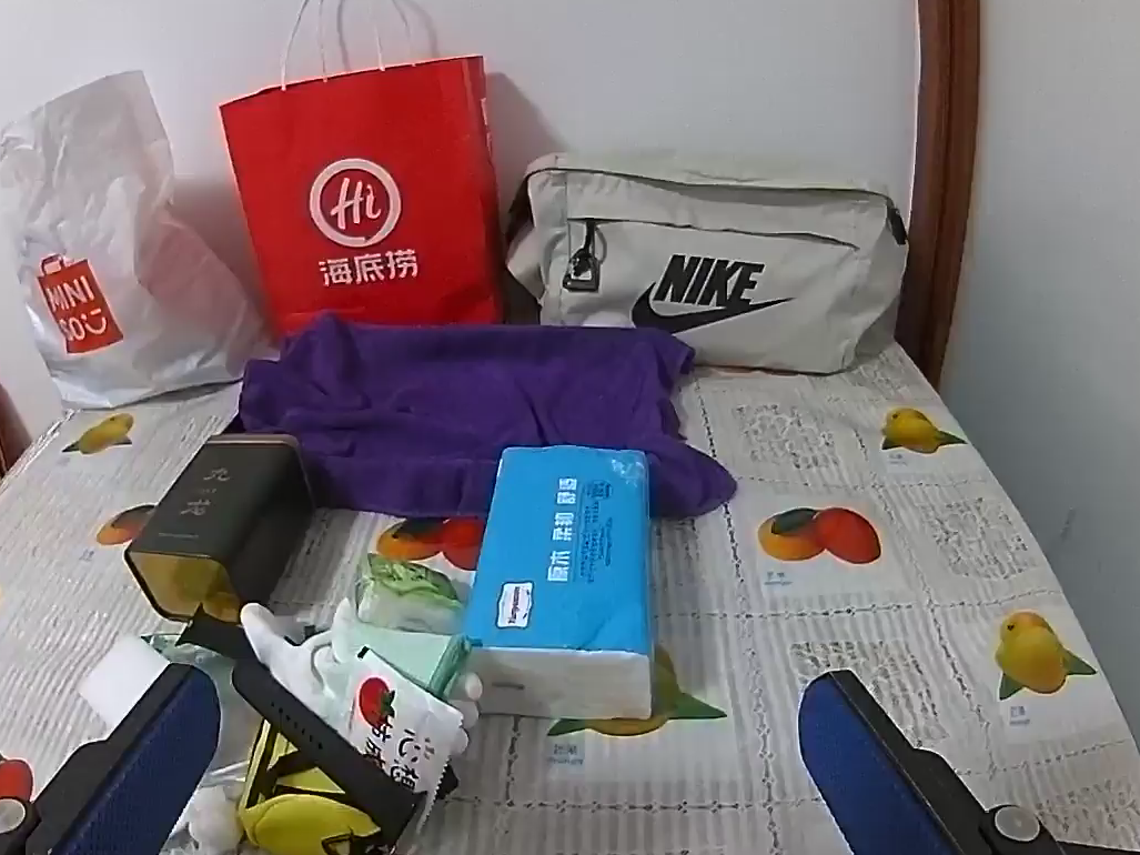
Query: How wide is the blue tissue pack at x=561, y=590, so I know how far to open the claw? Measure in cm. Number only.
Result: 9
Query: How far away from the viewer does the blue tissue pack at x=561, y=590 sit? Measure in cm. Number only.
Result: 32
